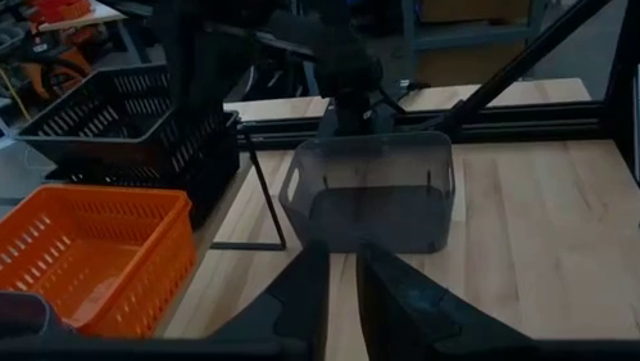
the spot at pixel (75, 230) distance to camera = 363 millimeters
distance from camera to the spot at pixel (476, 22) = 2363 millimeters
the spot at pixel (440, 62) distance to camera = 2398 millimeters
